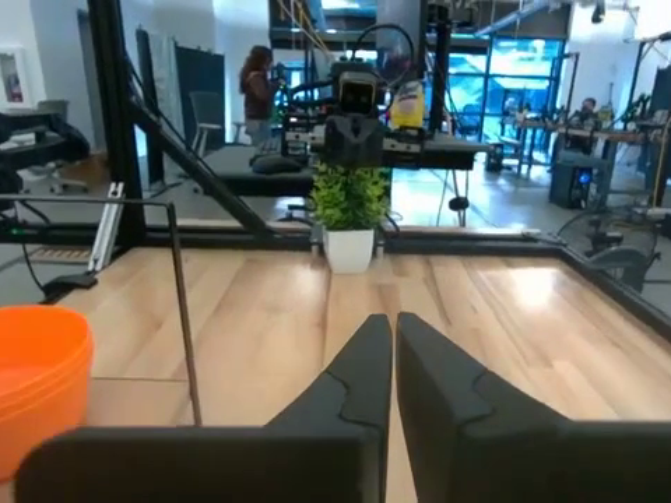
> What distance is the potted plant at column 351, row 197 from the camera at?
66.1cm.
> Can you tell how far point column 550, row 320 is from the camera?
56.7cm.
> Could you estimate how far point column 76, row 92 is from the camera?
410.4cm.
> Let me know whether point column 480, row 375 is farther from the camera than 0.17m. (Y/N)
N.
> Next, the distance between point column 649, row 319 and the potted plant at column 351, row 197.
42.6cm.
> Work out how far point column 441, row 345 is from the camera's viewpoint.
8.4cm.
